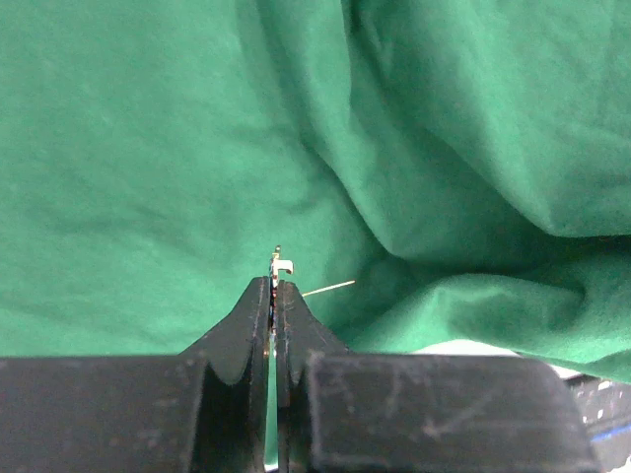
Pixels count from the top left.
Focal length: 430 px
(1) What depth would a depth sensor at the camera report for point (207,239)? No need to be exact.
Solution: approximately 222 mm
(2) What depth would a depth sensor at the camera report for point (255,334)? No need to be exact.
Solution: approximately 93 mm
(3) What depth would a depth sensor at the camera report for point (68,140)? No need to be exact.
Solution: approximately 187 mm
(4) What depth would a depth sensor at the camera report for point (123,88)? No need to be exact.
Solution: approximately 191 mm
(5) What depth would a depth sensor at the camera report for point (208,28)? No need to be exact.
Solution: approximately 198 mm
